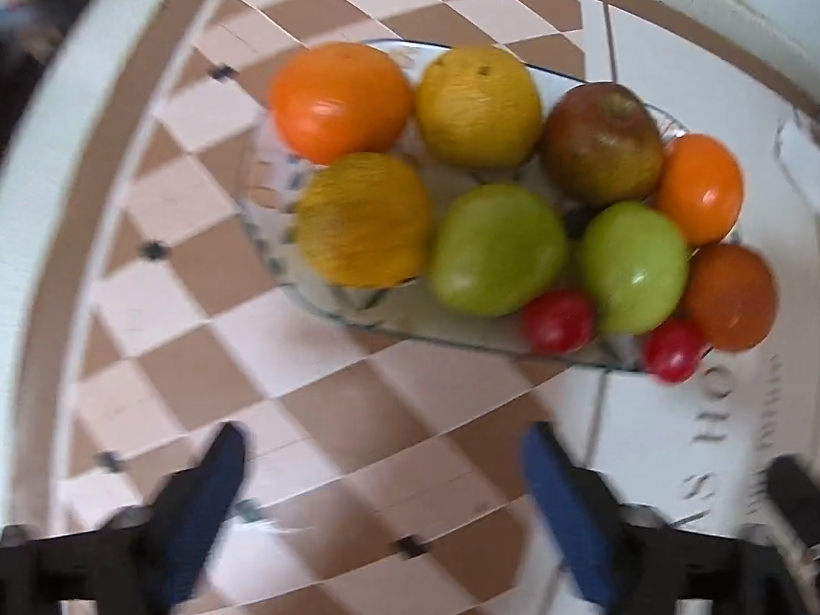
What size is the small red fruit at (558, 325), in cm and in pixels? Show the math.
Real size ~ 2.7 cm
Edges: (558, 289), (558, 355)
Apparent size = 355 - 289 = 66 px
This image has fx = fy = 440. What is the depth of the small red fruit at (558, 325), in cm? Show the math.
Depth = focal length * real size / apparent size = 440 * 2.7 / 66 = 18.0 cm
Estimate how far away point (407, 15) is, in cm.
24.1
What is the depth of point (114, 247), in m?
0.21
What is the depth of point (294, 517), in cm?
19.6
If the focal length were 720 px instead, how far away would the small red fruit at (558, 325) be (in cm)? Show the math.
Depth = focal length * real size / apparent size = 720 * 2.7 / 66 = 29.5 cm
